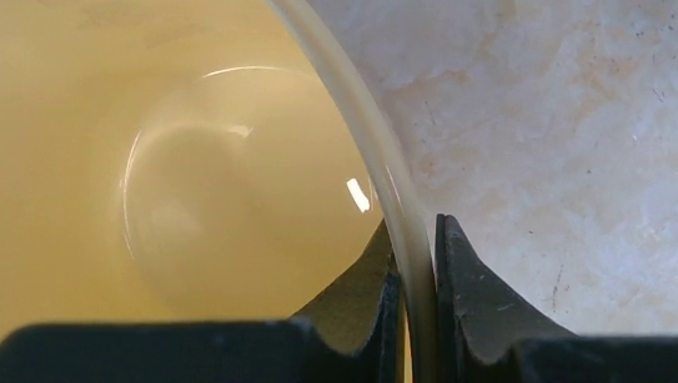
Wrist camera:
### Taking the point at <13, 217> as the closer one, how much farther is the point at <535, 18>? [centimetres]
about 11.4 centimetres

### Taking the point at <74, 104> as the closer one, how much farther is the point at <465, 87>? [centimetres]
about 12.5 centimetres

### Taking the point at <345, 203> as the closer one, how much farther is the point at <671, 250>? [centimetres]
about 11.1 centimetres

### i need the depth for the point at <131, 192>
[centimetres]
about 23.4 centimetres

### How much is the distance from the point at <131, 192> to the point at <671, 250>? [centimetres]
about 31.8 centimetres

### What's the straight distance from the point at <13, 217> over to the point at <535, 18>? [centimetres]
about 28.9 centimetres

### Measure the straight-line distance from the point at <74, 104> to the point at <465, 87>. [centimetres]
about 21.9 centimetres

